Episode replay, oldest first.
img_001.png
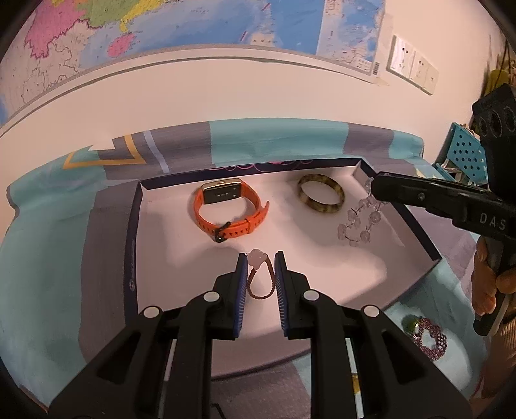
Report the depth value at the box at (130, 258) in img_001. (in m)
Estimated at 0.129 metres.
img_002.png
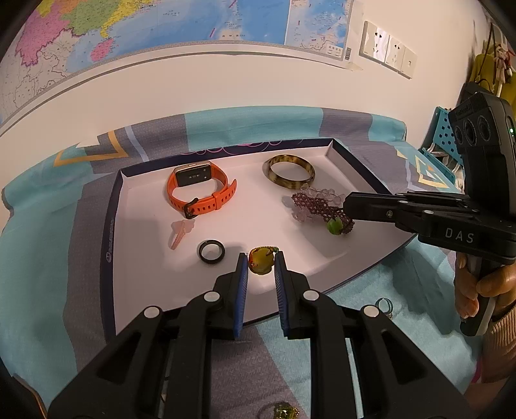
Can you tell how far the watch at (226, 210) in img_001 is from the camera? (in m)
It's roughly 0.204 metres from the lens.
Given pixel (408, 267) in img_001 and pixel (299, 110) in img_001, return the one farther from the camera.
That's pixel (299, 110) in img_001.
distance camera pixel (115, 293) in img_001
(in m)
Looks like 0.125 metres.
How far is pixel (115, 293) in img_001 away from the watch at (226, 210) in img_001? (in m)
I get 0.138 metres.
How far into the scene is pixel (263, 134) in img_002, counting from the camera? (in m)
Somewhere near 0.323 metres.
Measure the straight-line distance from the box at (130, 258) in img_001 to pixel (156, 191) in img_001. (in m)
Around 0.087 metres.
